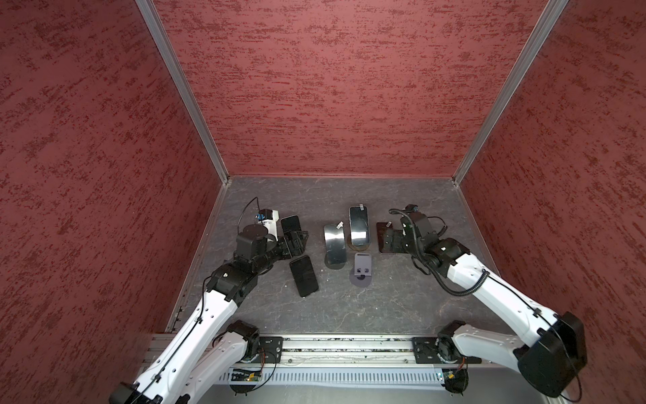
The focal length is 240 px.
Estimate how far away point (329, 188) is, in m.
1.20
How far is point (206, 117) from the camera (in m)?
1.01
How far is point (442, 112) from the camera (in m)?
0.99
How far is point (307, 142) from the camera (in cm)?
110.2
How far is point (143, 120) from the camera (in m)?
0.73
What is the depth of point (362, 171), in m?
1.24
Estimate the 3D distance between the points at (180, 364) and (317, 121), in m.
0.88
